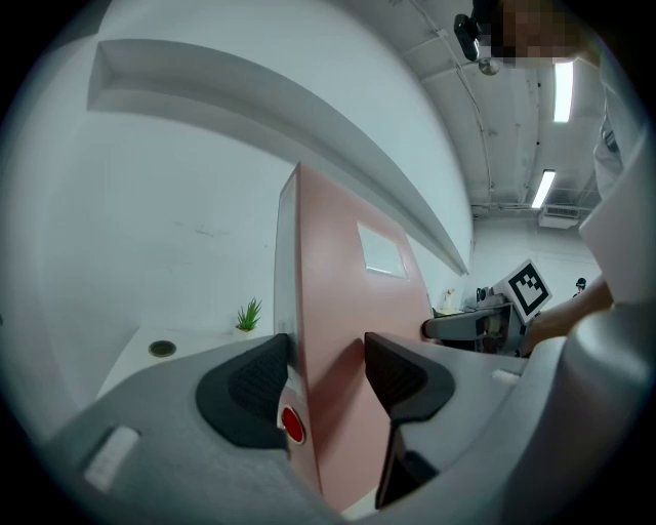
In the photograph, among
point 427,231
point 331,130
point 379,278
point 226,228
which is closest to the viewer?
point 379,278

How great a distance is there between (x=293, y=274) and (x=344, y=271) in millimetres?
37

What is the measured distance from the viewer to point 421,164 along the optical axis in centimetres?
75.3

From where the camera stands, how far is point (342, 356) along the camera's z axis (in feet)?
0.302

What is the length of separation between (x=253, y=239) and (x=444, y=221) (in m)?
1.350

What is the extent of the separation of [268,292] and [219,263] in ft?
0.556

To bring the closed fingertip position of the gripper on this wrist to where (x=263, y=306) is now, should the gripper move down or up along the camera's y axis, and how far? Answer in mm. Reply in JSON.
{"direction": "down", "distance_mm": 91}

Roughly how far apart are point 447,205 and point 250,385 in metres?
1.648

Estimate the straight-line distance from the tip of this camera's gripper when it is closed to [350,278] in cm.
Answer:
4.1

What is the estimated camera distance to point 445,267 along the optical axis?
68.97 inches

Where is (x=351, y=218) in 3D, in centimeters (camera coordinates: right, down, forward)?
(2.0, -3.7, 13.4)

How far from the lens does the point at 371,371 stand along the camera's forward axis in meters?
0.086

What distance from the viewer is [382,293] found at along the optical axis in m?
0.124

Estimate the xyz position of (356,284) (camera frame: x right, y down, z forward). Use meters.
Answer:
(0.021, 0.018, 0.113)

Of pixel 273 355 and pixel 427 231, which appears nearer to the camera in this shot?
pixel 273 355

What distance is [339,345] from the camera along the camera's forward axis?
3.69 inches

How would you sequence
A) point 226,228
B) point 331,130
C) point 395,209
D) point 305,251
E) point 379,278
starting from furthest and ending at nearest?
point 395,209 > point 331,130 > point 226,228 > point 379,278 > point 305,251

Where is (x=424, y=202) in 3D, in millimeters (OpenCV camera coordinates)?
(573, -347, 804)

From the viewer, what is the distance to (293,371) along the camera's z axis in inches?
3.28

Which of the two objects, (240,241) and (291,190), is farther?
(240,241)

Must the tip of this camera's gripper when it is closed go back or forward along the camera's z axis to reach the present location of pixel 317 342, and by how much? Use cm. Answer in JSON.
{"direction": "back", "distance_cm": 2.4}

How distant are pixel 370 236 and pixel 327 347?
101 mm

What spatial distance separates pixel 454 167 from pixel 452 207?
77.3 cm

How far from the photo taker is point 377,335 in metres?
0.091

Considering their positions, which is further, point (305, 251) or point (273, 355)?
point (305, 251)

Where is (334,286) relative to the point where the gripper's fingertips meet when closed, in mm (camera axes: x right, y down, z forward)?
(-4, -36, -6)

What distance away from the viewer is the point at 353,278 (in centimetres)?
11.3
